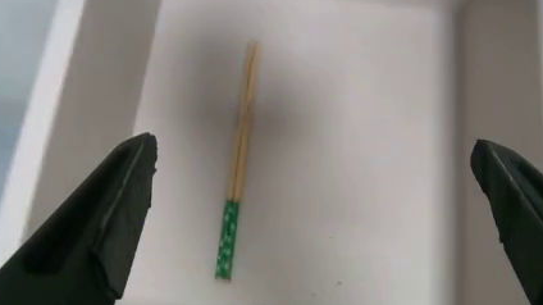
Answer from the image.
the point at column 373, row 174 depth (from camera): 16in
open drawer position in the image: column 378, row 200
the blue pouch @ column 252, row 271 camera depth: no blue pouch in view
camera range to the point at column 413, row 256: 15in
